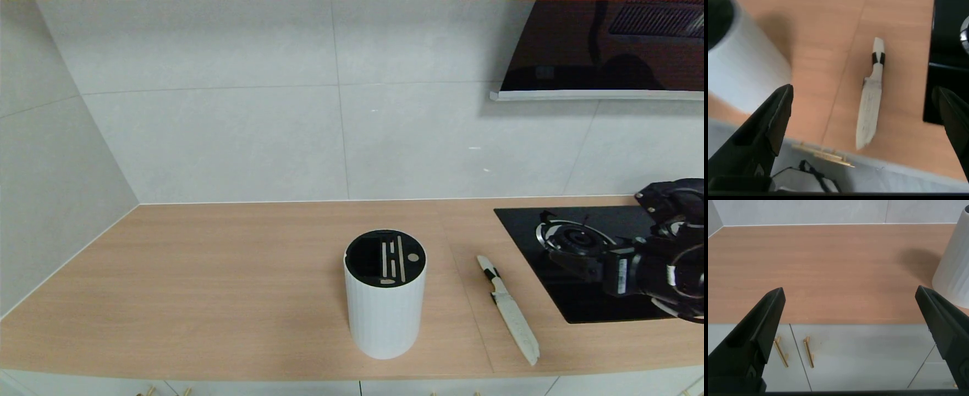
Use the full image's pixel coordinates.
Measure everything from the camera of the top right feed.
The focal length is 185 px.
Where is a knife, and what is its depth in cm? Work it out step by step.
Location: (872, 100)
Opposite edges: (861, 93), (881, 96)
Apparent span = sqrt((881 - 861)^2 + (96 - 93)^2) = 20 px
Actual span ≈ 4.3 cm
Depth = focal length * actual span / apparent span = 185 * 4.3 / 20 = 39.8 cm
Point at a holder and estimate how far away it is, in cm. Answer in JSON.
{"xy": [722, 56], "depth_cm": 27.5}
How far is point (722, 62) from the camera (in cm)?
28.0
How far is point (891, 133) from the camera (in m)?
0.38
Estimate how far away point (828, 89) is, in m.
0.44
